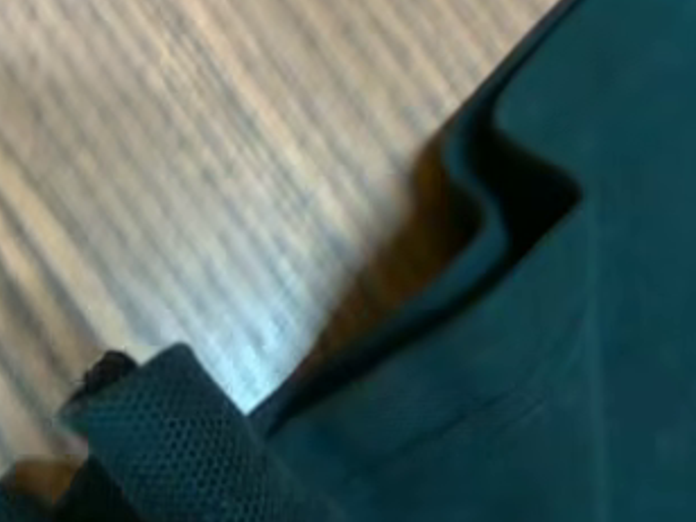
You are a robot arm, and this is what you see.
**Question:** From this vantage point, how far off is the spot at (57, 37)? Answer in cm. Format: JSON
**Answer:** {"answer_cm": 12.4}

**Question:** From this vantage point, how far off is the spot at (493, 511)? Answer in cm. Format: JSON
**Answer:** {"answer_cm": 13.6}

**Question:** From this vantage point, how far off is the spot at (270, 75)? Answer in cm. Format: JSON
**Answer:** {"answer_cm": 13.8}

**Question:** From this vantage point, how far off is the spot at (294, 12)? Answer in cm. Format: JSON
**Answer:** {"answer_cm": 14.2}

**Question:** From this vantage point, how far off is the spot at (105, 46)? Answer in cm. Format: JSON
**Answer:** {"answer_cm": 12.7}

